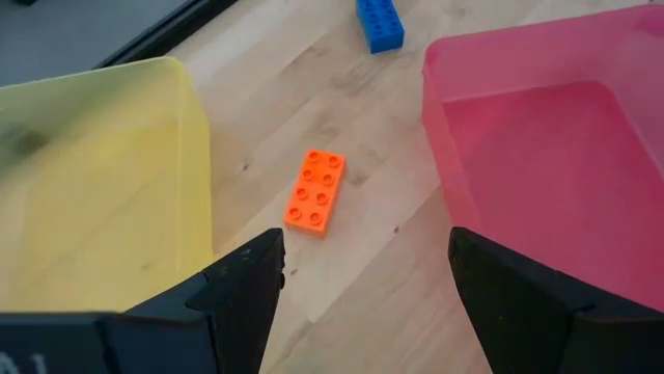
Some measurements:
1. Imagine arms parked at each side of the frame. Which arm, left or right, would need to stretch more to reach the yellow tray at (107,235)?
right
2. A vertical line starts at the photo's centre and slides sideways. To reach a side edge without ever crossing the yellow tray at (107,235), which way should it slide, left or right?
right
